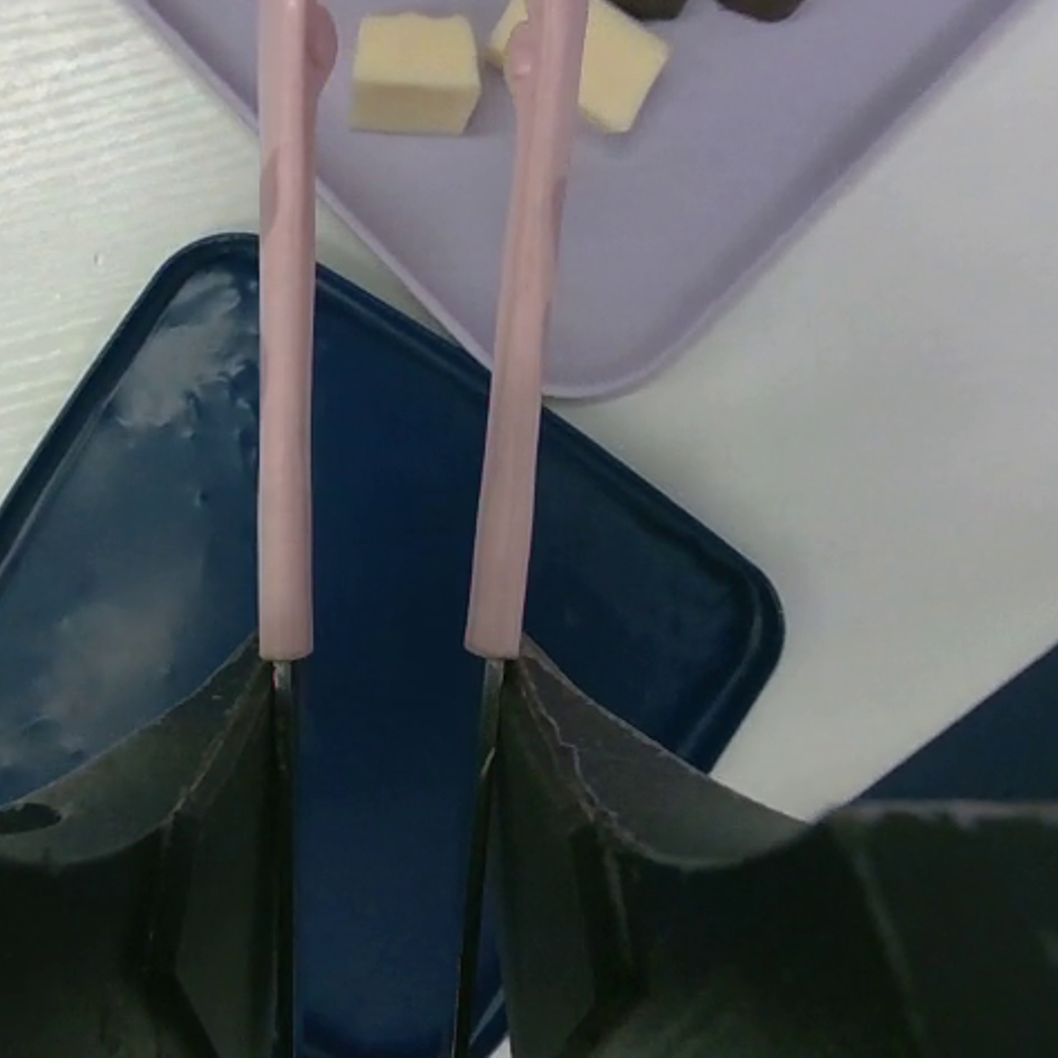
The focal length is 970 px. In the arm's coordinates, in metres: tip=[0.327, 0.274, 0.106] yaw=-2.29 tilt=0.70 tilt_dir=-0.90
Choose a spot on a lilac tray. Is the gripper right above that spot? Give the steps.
Lilac tray: pixel (781, 97)
Going straight down, the gripper lands at: (336, 516)
Gap right in the picture ≈ 0.108 m
Gap up in the picture ≈ 0.100 m
Picture right, in the arm's axes = (cos(yaw), sin(yaw)) = (cos(-2.29), sin(-2.29)) = (-0.659, -0.752)
Picture up, in the arm's axes = (-sin(yaw), cos(yaw)) = (0.752, -0.659)
Move = gap right × picture right + gap up × picture up = 0.108 × (-0.659, -0.752) + 0.100 × (0.752, -0.659) = (0.004, -0.147) m
Goal = tip + move = (0.327, 0.274) + (0.004, -0.147) = (0.331, 0.127) m
Distance to move = √(0.004² + (-0.147)²) = 0.147 m
Lined up (within 0.02 m)? 0.147 ≥ 0.02, so no
